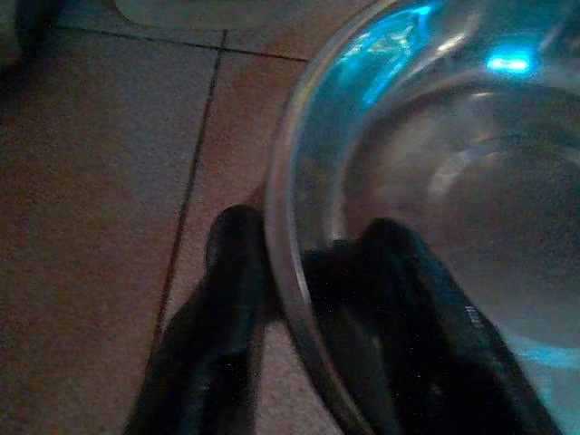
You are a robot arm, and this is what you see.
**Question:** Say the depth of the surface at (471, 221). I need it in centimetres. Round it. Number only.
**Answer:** 12

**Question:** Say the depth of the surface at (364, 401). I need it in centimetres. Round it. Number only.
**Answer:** 7

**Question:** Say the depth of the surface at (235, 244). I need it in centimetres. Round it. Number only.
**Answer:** 8

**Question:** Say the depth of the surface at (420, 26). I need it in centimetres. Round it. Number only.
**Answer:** 13

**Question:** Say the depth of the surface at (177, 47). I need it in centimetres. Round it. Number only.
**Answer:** 15

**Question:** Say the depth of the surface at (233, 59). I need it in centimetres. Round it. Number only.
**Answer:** 15

